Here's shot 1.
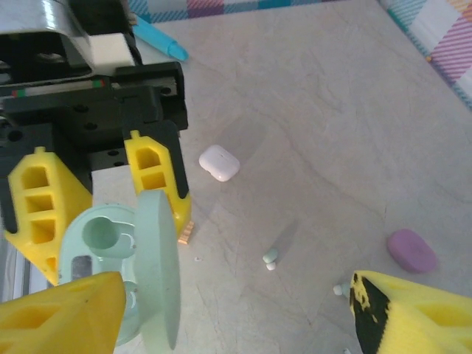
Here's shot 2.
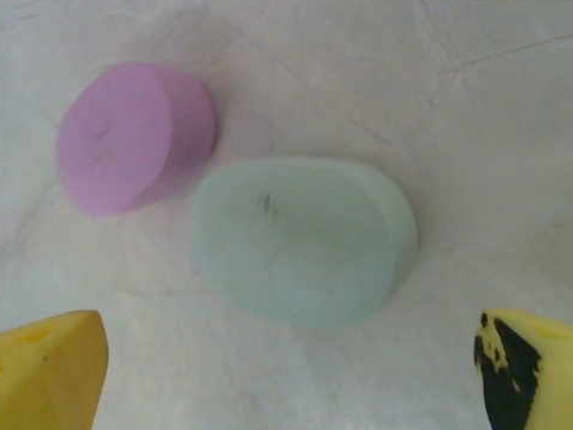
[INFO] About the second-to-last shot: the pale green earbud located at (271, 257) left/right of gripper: right
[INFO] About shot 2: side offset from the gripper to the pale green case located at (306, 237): right 4 mm
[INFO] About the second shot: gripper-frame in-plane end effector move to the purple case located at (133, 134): left 46 mm, up 18 mm
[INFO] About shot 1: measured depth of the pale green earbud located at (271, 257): 378 mm
